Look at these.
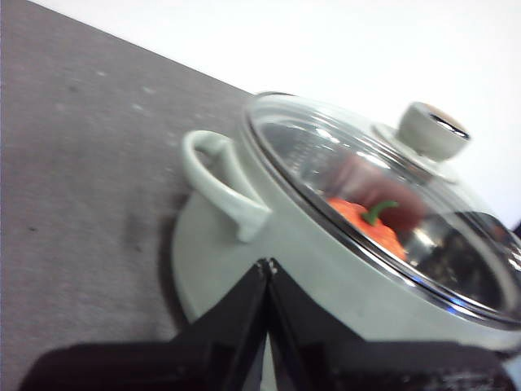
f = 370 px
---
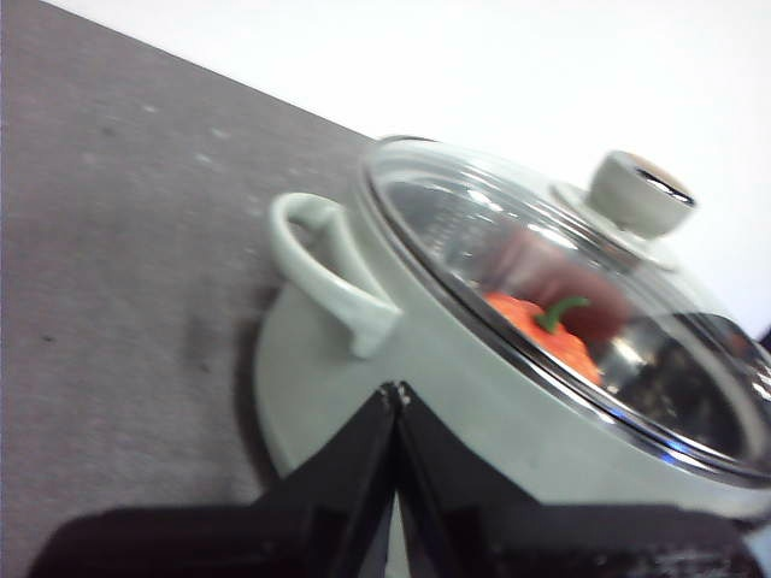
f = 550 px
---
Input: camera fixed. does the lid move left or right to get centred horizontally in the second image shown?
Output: Left.
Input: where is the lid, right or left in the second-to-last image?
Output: Right.
